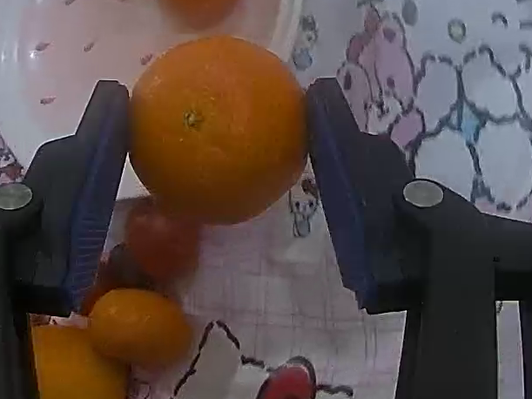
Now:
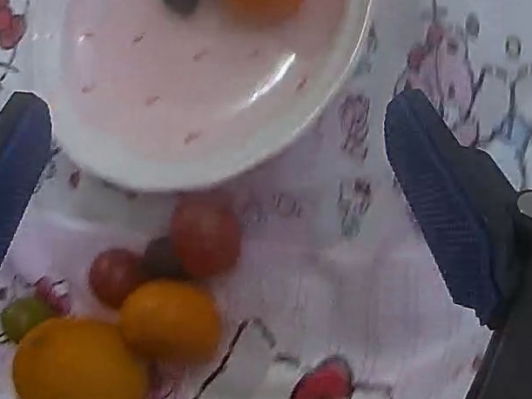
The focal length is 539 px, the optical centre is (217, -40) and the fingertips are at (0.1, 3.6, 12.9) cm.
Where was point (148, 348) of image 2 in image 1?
[119, 354]
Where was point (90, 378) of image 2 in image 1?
[68, 385]
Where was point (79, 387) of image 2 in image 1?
[60, 394]
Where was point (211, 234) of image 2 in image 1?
[169, 239]
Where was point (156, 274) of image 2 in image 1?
[119, 282]
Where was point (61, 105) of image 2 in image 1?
[21, 119]
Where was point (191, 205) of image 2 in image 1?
[146, 211]
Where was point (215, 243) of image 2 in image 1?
[173, 248]
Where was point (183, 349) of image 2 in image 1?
[153, 354]
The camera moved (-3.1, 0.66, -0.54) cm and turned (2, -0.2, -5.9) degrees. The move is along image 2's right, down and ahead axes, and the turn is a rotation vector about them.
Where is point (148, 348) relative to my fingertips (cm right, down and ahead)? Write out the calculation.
In image 1: (119, 354)
Lens distortion: too large to triangulate
Depth by eye ≈ 18.1 cm
Right of the camera ≈ -2.9 cm
Down from the camera ≈ 16.2 cm
Offset = (right, down, depth) - fingertips = (-2.9, 16.2, 18.1) - (0.1, 3.6, 12.9) = (-3.0, 12.6, 5.2) cm
If I closed now, would that point be between the fingertips? no
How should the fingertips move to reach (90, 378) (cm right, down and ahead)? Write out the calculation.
In image 1: (68, 385)
Lens distortion: too large to triangulate
Depth by eye ≈ 16.8 cm
Right of the camera ≈ -5.3 cm
Down from the camera ≈ 17.3 cm
Offset = (right, down, depth) - fingertips = (-5.3, 17.3, 16.8) - (0.1, 3.6, 12.9) = (-5.4, 13.7, 3.9) cm
If I closed now, would that point be between the fingertips? no
